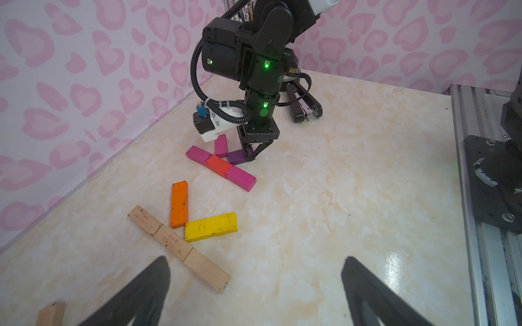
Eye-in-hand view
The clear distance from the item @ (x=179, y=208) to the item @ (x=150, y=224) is 0.017 meters.
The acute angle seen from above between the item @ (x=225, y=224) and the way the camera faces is 84 degrees.
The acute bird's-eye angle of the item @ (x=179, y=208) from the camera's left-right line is 76 degrees.
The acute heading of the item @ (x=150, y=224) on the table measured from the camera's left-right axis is 30 degrees.
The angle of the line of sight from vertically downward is 38 degrees.
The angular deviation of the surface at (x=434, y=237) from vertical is 90 degrees.
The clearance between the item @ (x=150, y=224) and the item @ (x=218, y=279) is 0.080 meters.
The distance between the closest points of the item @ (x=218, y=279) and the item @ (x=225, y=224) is 0.017 meters.
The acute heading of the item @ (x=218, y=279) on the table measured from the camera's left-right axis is 30 degrees.
